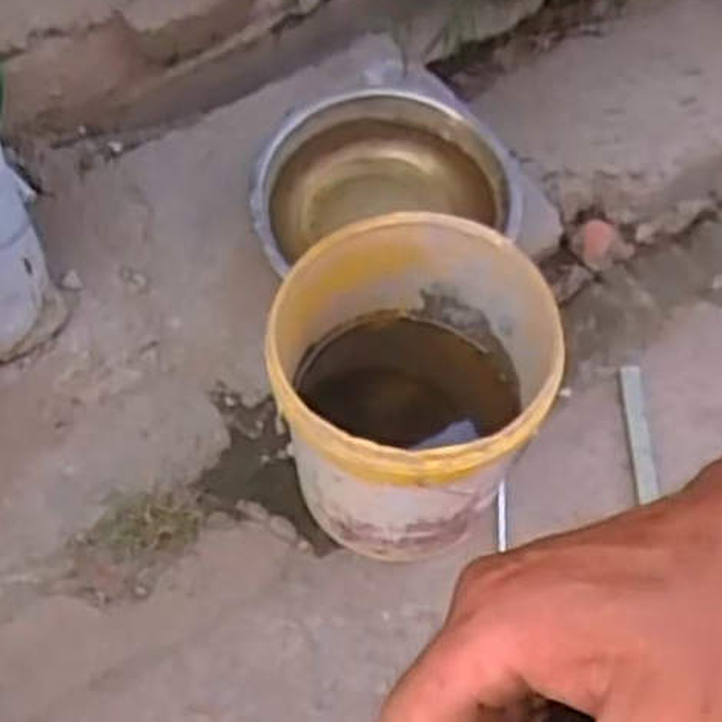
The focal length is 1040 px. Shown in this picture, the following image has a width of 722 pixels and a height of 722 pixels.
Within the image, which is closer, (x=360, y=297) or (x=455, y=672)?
(x=455, y=672)

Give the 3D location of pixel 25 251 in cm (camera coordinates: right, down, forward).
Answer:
(-45.4, -14.9, 138.2)

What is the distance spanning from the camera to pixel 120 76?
1.673 meters

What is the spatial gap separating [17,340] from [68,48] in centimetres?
47.2

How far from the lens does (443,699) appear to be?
0.275 metres

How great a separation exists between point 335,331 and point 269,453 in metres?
0.229

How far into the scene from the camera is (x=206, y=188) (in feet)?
5.444

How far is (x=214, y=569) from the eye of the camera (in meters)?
1.366

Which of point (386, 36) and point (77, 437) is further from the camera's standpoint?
point (386, 36)

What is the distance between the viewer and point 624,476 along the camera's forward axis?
148.6 centimetres

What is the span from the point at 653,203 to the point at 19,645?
117.2cm

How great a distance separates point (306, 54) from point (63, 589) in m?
1.042

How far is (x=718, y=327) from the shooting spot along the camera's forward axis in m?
1.606

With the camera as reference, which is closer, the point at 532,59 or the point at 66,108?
the point at 66,108

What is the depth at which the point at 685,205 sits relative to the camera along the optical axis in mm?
1755

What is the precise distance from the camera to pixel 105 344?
1524 mm

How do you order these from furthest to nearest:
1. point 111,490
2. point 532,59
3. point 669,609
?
point 532,59 → point 111,490 → point 669,609

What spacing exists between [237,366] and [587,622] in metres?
1.292

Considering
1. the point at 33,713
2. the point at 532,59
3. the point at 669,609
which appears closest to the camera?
the point at 669,609

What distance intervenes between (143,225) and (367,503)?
63.6cm

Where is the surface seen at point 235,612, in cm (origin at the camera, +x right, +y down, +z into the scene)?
(-16.2, 32.6, 132.0)

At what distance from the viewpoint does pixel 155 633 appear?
1.313 m

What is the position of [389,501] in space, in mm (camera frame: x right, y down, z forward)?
(32, 163, 1203)
